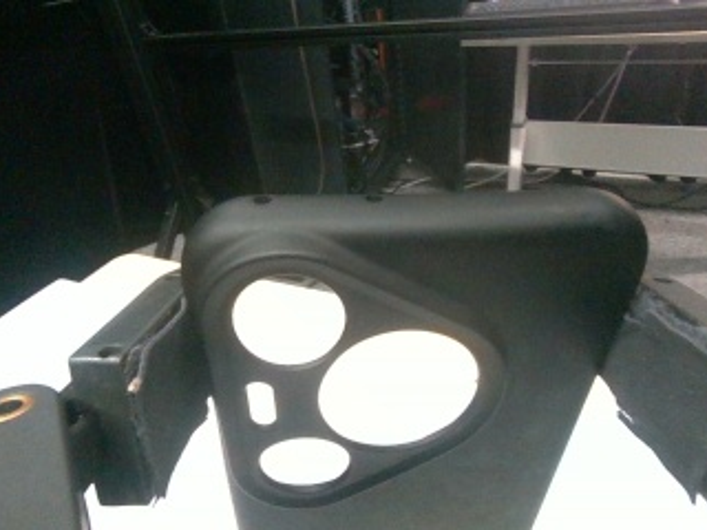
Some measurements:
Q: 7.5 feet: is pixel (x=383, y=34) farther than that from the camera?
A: No.
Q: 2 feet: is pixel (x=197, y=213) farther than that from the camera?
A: Yes.
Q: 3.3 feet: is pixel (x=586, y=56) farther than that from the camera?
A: Yes.
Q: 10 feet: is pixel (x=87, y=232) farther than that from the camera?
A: No.
